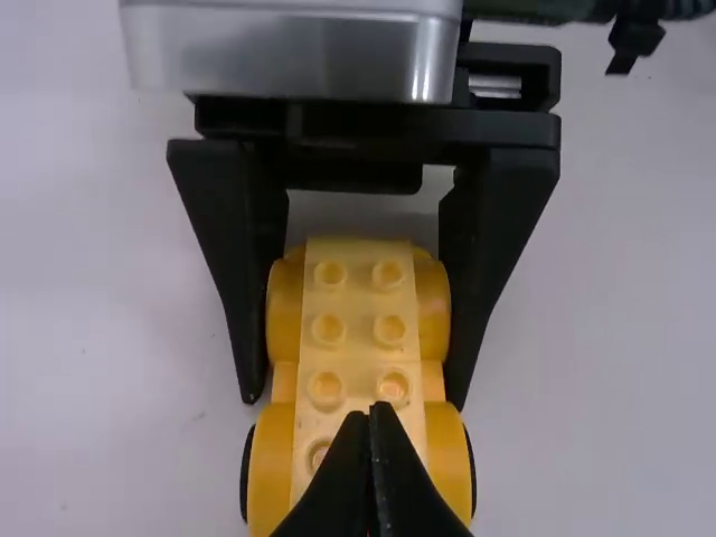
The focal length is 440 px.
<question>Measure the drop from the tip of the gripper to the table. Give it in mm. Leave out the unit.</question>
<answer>50</answer>
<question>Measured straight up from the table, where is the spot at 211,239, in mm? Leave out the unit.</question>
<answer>53</answer>
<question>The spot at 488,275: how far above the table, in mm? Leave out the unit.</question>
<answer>50</answer>
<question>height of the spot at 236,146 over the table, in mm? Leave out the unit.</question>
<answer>71</answer>
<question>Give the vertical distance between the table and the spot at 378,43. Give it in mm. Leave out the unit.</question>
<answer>106</answer>
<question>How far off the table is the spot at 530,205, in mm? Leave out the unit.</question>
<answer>65</answer>
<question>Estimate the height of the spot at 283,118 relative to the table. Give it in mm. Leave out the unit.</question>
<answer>73</answer>
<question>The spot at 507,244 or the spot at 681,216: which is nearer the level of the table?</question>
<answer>spot at 681,216</answer>
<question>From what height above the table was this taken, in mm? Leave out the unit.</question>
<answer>149</answer>
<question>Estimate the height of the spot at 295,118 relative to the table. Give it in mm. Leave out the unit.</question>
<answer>75</answer>
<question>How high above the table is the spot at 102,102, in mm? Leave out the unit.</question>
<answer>0</answer>
